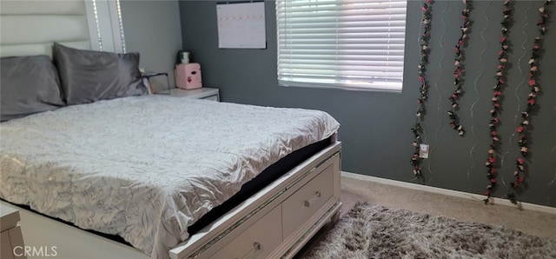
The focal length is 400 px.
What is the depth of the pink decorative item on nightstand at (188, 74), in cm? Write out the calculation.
Opposite edges: (174, 76), (201, 76)
Actual span ~ 26.6 cm
Span in the image = 201 - 174 = 27 px
Distance from the camera = focal length * actual span / span in the image = 400 * 26.6 / 27 = 394.1 cm
